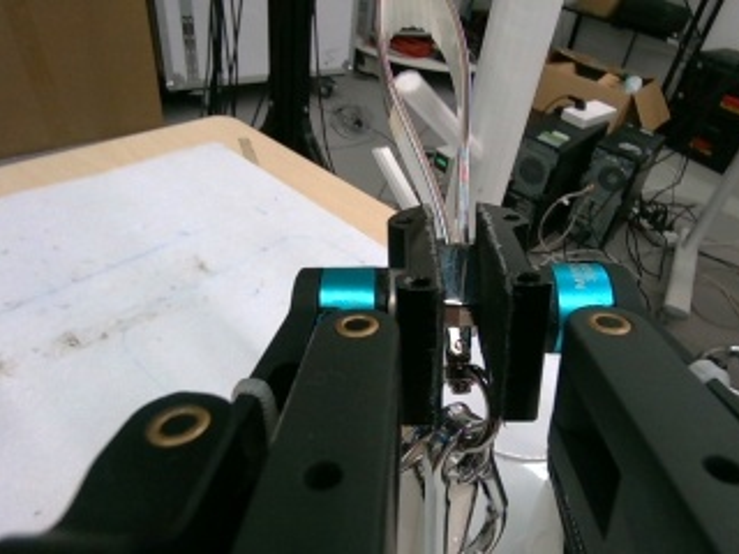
Input: How far does the spot at x=596, y=79 sit from the spot at x=536, y=137 in cm? Return JSON.
Output: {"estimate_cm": 106.7}
Input: Estimate depth: the spot at x=585, y=245. Measure in cm. Return JSON.
Output: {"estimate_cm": 159.9}
Input: Which is farther away in this picture, the spot at x=98, y=391 or the spot at x=536, y=137? Return JSON.
Output: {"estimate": "spot at x=536, y=137"}
Input: Okay, the spot at x=165, y=139 versus the spot at x=596, y=79: which one's closer to the camera? Return JSON.
Output: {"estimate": "spot at x=165, y=139"}
Input: How far does the spot at x=47, y=192 lie from the point of view of this shot in cm? Return JSON.
Output: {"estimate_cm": 44.8}
Input: What is the true 3D distance from the spot at x=47, y=192 to the spot at x=513, y=522 in cm? Return JSON.
Output: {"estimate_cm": 44.4}
